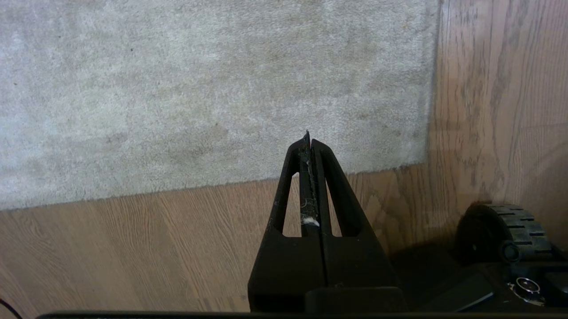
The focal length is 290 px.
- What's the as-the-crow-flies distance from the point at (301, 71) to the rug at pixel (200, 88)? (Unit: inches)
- Roughly 6 inches
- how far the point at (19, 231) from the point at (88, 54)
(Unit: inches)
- Roughly 18 inches
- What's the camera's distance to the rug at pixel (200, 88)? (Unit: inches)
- Roughly 17 inches
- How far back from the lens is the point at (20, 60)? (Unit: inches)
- Roughly 17 inches
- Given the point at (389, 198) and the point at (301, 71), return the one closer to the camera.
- The point at (301, 71)
